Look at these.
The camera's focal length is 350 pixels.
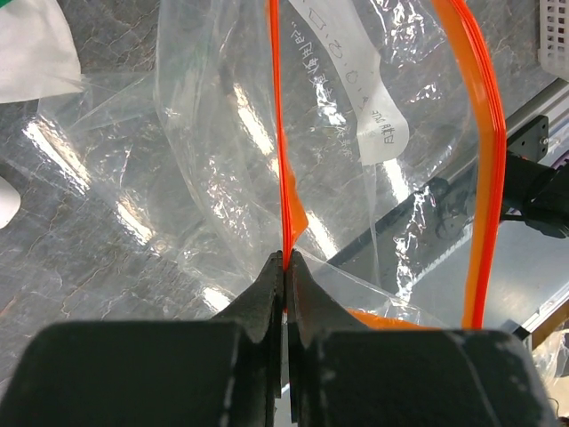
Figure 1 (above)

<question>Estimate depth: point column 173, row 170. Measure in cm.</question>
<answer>It's about 28.4 cm away.</answer>
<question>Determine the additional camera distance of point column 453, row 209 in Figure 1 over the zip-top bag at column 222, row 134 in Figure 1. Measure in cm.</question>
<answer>Around 18.0 cm, I think.</answer>
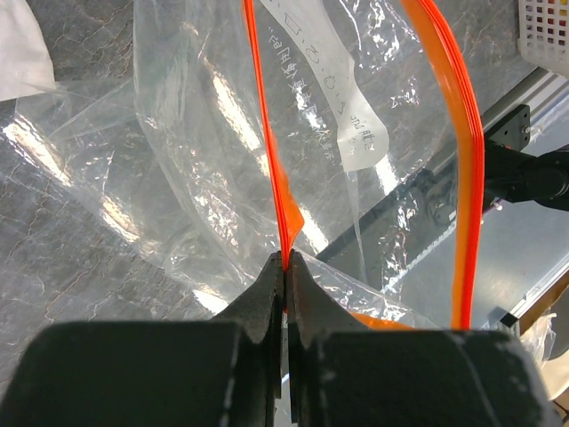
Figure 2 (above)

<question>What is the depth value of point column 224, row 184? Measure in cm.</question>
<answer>Close to 31.1 cm.</answer>
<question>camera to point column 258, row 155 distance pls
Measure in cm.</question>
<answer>I'd estimate 31.6 cm.</answer>
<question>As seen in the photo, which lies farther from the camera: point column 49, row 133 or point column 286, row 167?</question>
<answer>Point column 286, row 167 is deeper.</answer>
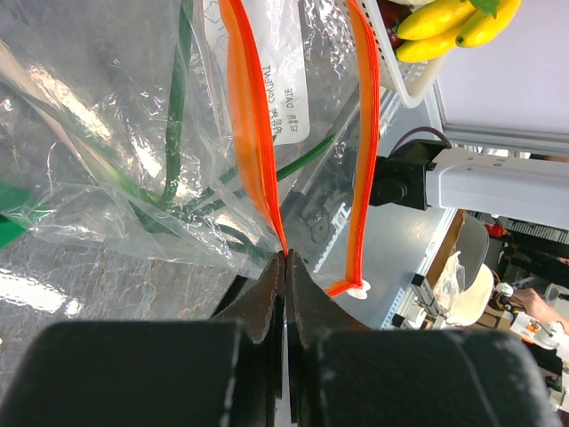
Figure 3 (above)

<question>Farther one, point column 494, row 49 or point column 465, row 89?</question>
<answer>Point column 465, row 89 is further away.</answer>
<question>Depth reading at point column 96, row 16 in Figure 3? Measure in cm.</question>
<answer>Close to 25.4 cm.</answer>
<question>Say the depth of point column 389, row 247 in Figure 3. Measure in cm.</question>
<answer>It's 71.9 cm away.</answer>
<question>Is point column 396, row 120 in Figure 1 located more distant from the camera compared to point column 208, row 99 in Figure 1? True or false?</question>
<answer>True</answer>
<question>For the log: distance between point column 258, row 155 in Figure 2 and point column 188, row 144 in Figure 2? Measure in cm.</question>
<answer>Approximately 6.4 cm.</answer>
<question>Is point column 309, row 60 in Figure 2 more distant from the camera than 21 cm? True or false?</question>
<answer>True</answer>
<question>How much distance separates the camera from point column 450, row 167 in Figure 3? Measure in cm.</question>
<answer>It's 38.4 cm away.</answer>
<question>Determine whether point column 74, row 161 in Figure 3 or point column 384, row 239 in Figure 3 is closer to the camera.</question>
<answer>Point column 74, row 161 in Figure 3 is nearer the lens.</answer>
